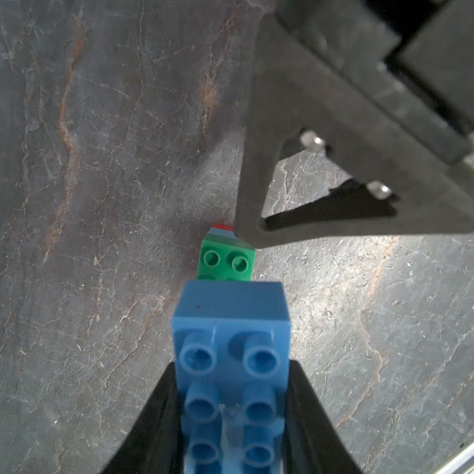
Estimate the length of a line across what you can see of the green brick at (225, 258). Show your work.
Real span ~ 3.0 cm
Edges: (199, 256), (254, 262)
Span in pixels = sqrt((254 - 199)**2 + (262 - 256)**2) = 55 px
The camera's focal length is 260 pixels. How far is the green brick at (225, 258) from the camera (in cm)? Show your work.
Depth = focal length * real span / span in pixels = 260 * 3.0 / 55 = 14.2 cm
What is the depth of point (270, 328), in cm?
7.1
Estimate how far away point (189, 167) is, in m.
0.199
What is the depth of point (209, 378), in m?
0.075
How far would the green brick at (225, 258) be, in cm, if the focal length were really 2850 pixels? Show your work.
Depth = focal length * real span / span in pixels = 2850 * 3.0 / 55 = 155.5 cm
